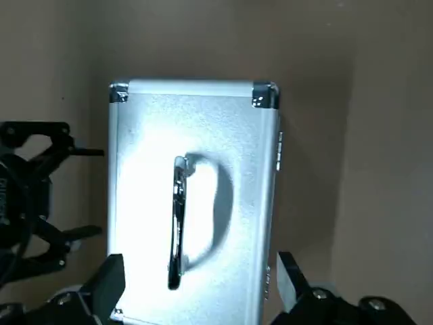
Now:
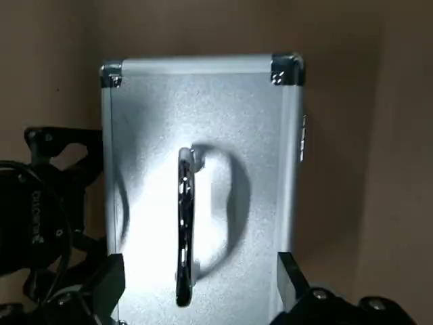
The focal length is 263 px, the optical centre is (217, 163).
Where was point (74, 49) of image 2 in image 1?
[80, 62]
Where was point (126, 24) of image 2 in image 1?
[129, 43]
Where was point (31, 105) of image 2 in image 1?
[36, 111]
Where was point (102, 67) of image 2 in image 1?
[111, 85]
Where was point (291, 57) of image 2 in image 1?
[268, 86]
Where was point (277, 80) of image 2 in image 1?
[256, 104]
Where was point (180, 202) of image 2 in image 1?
[174, 200]
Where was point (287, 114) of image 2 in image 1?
[264, 131]
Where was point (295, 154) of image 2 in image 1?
[272, 165]
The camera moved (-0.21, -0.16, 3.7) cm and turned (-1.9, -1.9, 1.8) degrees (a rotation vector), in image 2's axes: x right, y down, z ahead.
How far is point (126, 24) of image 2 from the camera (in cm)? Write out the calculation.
In image 1: (129, 43)
Lens distortion: small
Corrected for the turn = (129, 43) rotated by (1.9, 1.9, -1.8) degrees = (133, 36)
Parallax in y = 36 - 24 = 12 px
Pixels from centre = 36 - 163 = -127 px
Depth = (focal length * move down - pixels from centre * move ahead) / parallax = (263 * (-0.16) - (-127) * 3.7) / 12 = (-42.08 - (-469.9)) / 12 = 427.82 / 12 = 35.7 cm
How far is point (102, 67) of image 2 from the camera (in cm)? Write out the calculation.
In image 1: (111, 85)
Lens distortion: small
Corrected for the turn = (111, 85) rotated by (1.9, 1.9, -1.8) degrees = (117, 80)
Parallax in x = 117 - 102 = 15 px
Pixels from centre = 117 - 217 = -100 px
Depth = (focal length * move right - pixels from centre * move ahead) / parallax = (263 * (-0.21) - (-100) * 3.7) / 15 = (-55.23 - (-370)) / 15 = 314.77 / 15 = 21.0 cm
